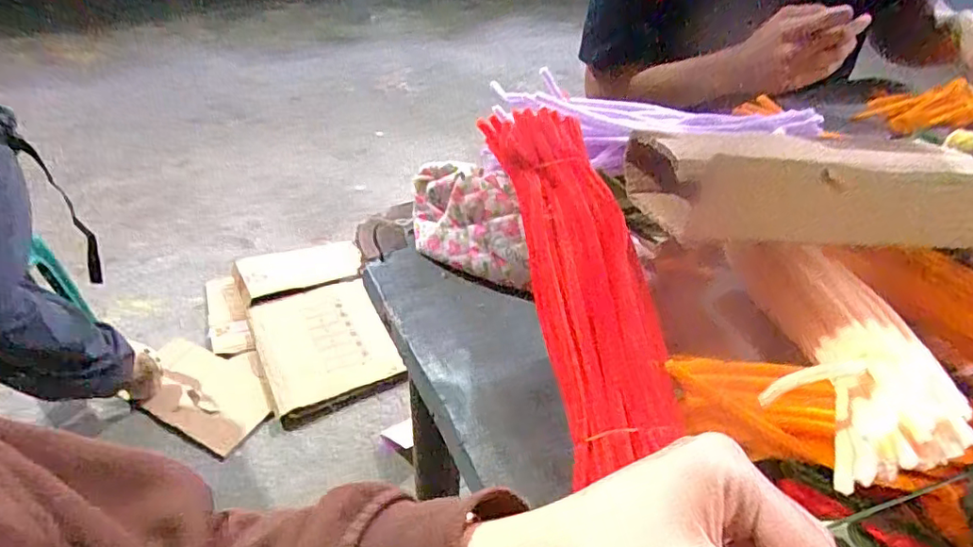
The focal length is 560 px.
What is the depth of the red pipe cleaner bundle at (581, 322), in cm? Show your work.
Edges: (538, 109), (632, 461)
Actual size ≈ 24.0 cm
Size in pixels = √((632 − 538)² + (461 − 109)²) = 364 px
Distance = focal length × actual size ÷ size in pixels = 560 × 24.0 ÷ 364 = 36.9 cm
